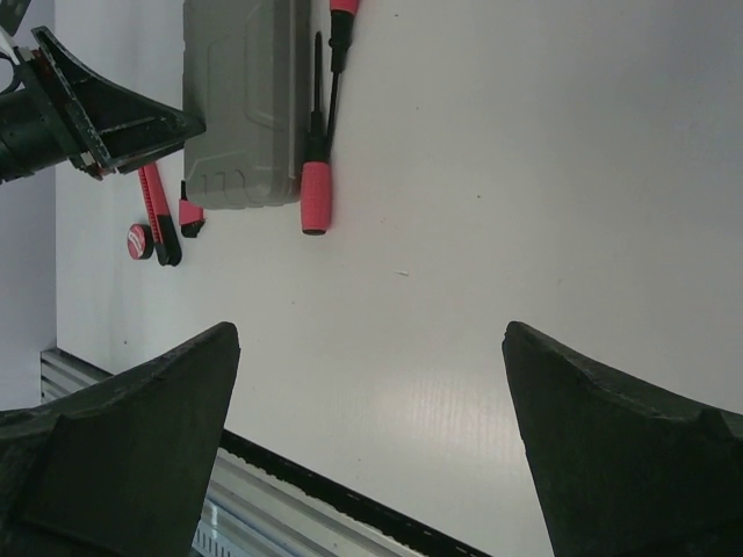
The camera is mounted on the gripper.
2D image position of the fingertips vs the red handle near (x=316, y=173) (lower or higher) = lower
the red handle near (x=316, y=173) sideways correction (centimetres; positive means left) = 4.2
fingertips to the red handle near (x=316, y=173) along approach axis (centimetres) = 20.1
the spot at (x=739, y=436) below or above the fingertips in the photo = below
